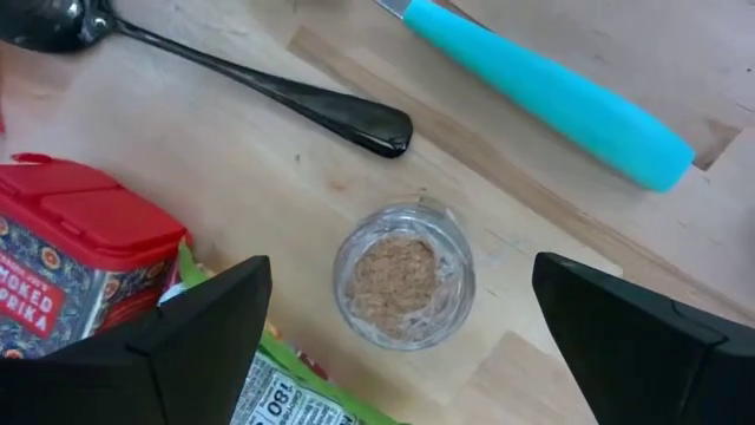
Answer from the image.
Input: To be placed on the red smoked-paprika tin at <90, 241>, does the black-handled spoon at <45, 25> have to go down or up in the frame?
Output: down
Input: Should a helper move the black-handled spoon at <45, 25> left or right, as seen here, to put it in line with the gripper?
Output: right
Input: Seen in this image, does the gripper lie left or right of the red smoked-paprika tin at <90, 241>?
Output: right
